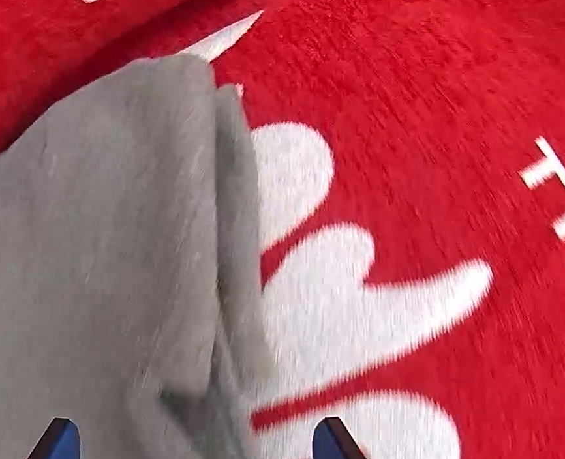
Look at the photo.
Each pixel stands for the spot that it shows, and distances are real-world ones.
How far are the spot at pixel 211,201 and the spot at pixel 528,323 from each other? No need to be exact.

14 centimeters

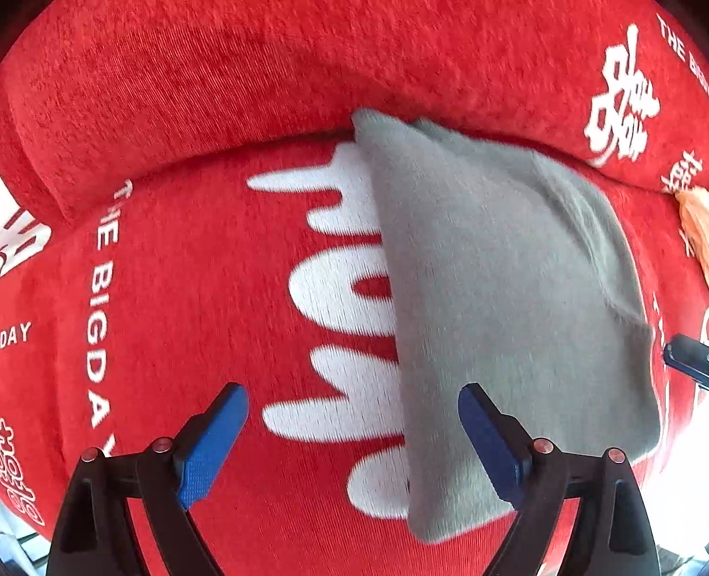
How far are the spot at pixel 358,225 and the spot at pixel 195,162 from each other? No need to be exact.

16 centimeters

